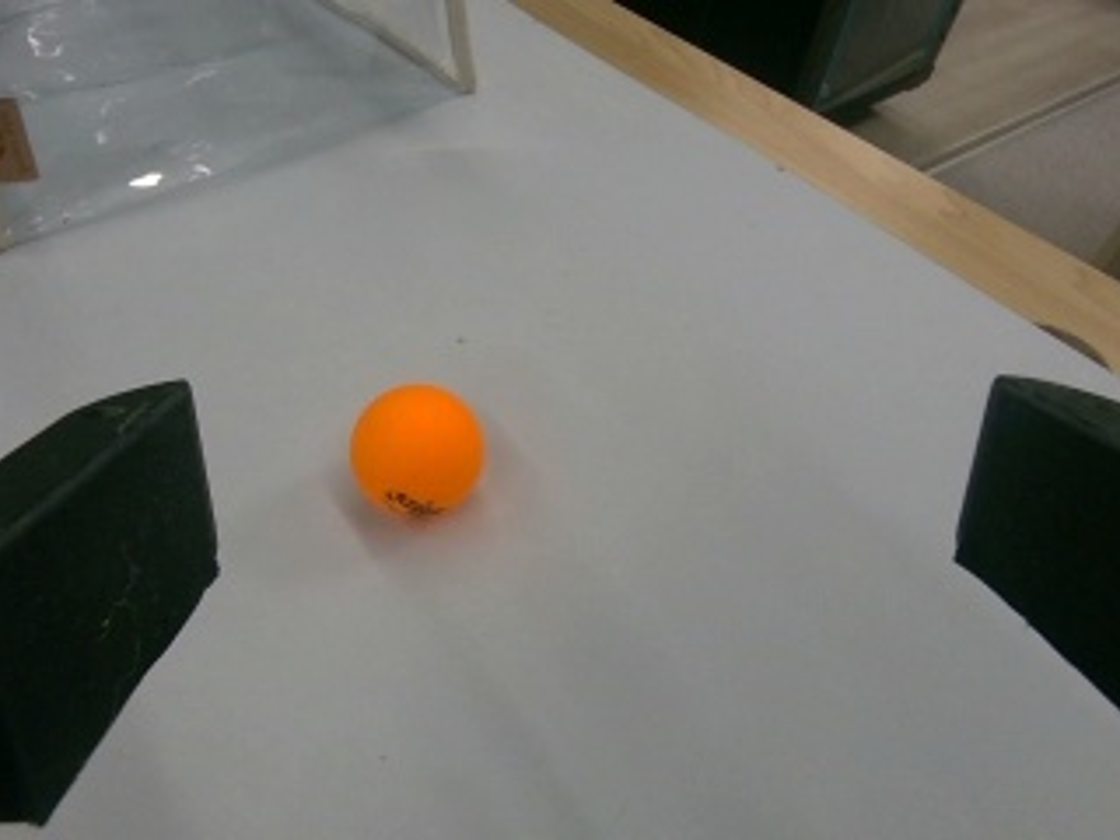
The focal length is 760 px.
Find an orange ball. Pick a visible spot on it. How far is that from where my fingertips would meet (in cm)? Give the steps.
Where the fingertips would meet: pixel (591, 464), depth ≈ 11.2 cm
Orange ball: pixel (418, 453), depth ≈ 21.2 cm
Forward = object depth − fingertip depth = 21.2 − 11.2 = 10.0 cm
Right of the fingertips ≈ -4.0 cm
Down from the fingertips ≈ 0.3 cm
Total distance = √(forward² + right² + down²) = √(10.0² + (-4.0)² + 0.3²) = 10.8 cm
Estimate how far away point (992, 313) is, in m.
0.314
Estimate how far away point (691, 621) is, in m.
0.218
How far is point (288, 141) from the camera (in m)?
0.369
